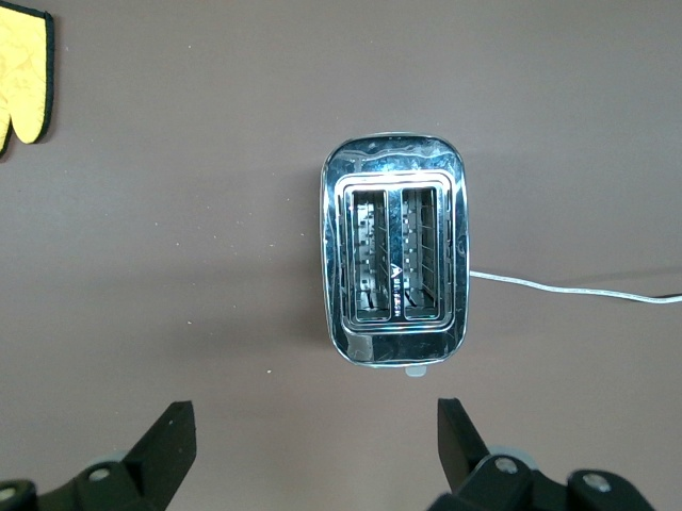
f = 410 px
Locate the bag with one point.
No bag in view, so I can't say.
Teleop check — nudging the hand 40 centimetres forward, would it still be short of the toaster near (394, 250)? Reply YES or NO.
NO
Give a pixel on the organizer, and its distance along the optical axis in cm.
No organizer in view, so I can't say.
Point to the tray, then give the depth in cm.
No tray in view, so I can't say.
